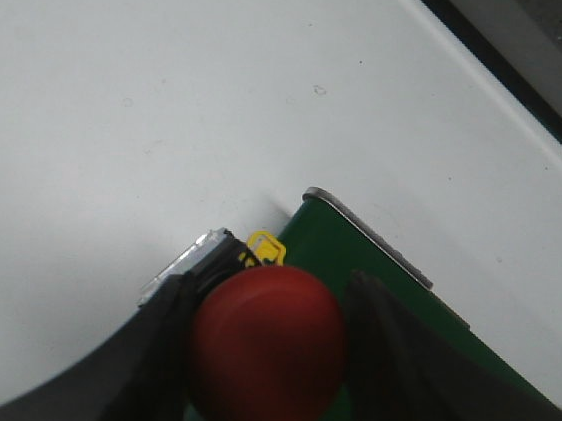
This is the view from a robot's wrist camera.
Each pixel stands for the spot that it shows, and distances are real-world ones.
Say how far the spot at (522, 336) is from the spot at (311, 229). about 8 inches
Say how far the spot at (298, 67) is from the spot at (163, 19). about 4 inches
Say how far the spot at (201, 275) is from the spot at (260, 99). about 8 inches
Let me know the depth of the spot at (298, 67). about 13 inches
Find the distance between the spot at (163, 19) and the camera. about 12 inches
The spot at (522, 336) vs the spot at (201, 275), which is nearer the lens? the spot at (201, 275)
